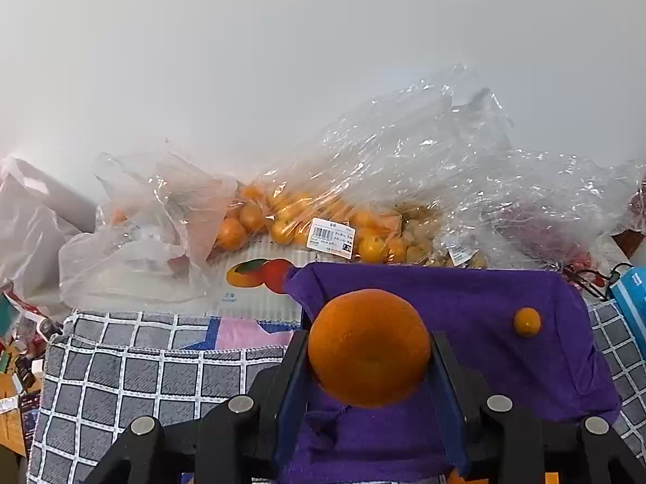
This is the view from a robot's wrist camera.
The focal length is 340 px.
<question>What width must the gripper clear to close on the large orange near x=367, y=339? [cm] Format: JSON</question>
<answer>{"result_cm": 3.8}</answer>
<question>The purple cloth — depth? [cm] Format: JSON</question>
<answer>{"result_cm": 32.6}</answer>
